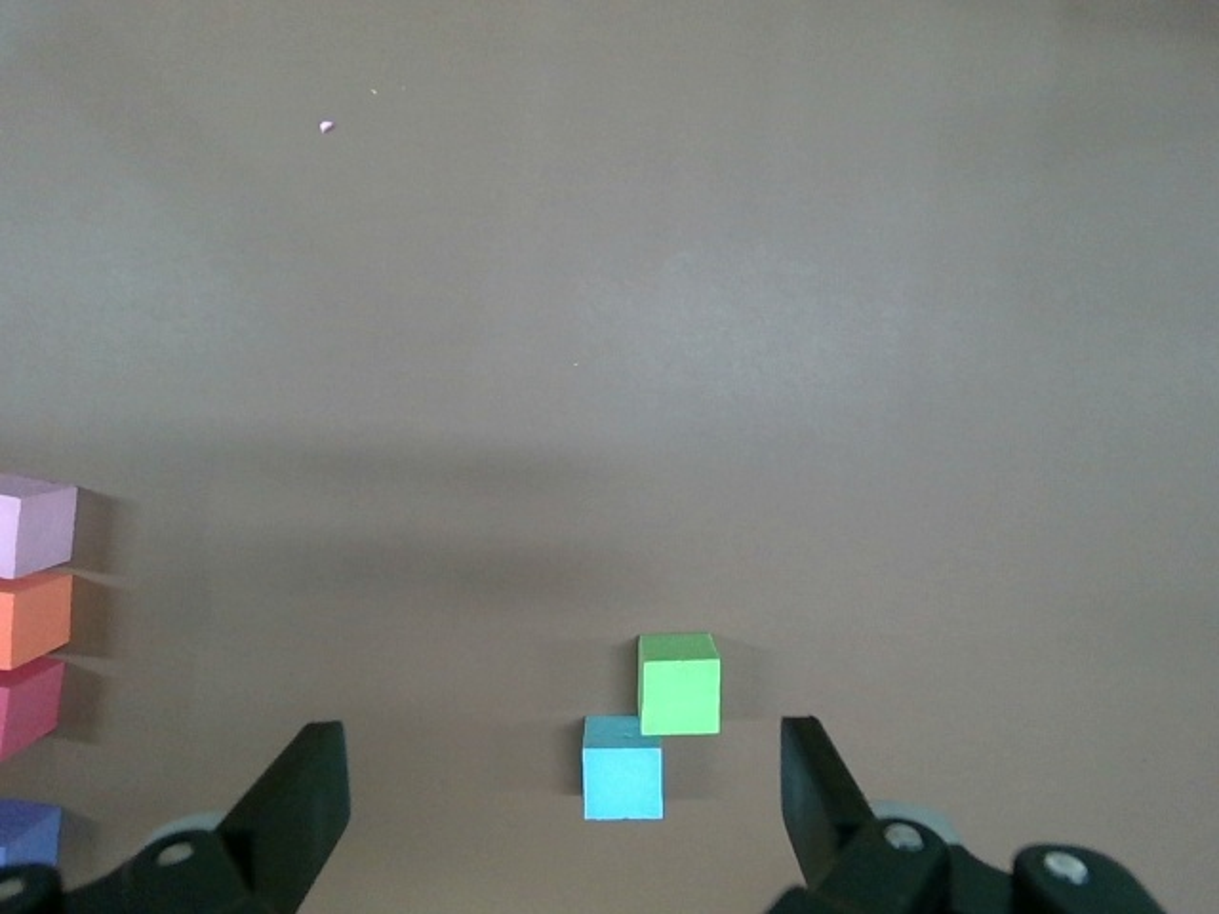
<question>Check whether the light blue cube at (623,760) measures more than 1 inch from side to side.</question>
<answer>Yes</answer>
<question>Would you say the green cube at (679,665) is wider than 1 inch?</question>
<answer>Yes</answer>
